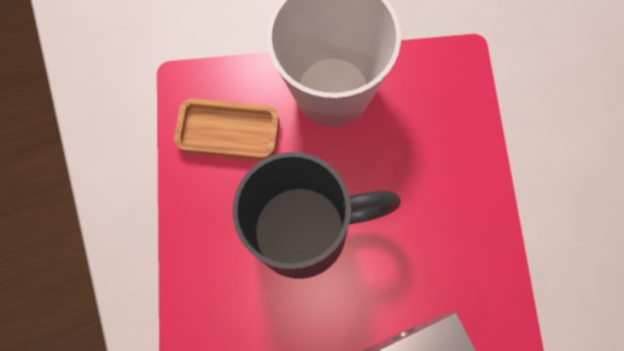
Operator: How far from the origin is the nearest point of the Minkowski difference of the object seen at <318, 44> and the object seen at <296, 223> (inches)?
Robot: 1.6
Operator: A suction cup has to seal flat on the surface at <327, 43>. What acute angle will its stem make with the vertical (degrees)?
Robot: 81
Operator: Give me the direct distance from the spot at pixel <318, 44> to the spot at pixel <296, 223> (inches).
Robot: 5.6
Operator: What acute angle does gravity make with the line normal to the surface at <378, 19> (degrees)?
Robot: 81
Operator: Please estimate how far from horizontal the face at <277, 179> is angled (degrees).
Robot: 90
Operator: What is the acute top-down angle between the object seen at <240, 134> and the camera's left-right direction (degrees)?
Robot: 6
